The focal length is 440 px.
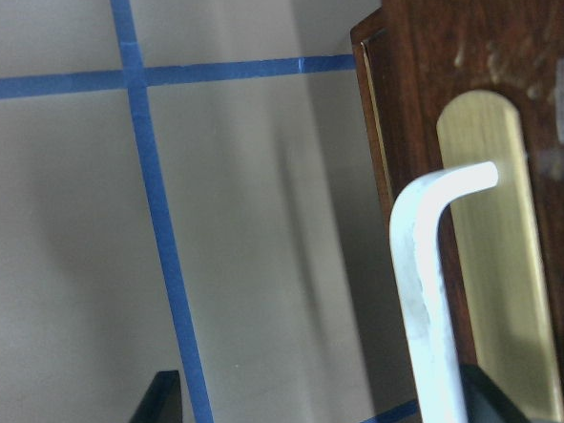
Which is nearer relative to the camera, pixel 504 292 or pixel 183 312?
pixel 504 292

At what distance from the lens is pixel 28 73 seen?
0.22m

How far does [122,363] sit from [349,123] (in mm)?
198

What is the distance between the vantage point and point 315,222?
0.28 m

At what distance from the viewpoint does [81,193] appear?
0.23 meters

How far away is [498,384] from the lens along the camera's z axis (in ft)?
0.50

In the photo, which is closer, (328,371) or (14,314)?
(14,314)

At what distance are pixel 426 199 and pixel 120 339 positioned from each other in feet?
0.59

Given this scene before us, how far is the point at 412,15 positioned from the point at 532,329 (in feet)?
0.38

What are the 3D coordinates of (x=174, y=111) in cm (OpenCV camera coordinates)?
(-6.0, -5.6, 24.8)

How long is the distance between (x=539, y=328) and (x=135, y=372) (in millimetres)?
197

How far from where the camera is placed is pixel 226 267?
25.9 cm

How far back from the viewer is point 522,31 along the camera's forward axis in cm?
13.5

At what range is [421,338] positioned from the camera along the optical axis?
13.4 centimetres

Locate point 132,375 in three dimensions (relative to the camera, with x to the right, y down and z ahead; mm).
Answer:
(-82, 90, 239)

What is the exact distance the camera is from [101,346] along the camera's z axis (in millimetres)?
233

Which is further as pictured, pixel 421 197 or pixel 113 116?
pixel 113 116

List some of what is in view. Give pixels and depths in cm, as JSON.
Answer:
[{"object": "white handle", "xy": [419, 275], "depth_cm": 13.2}]
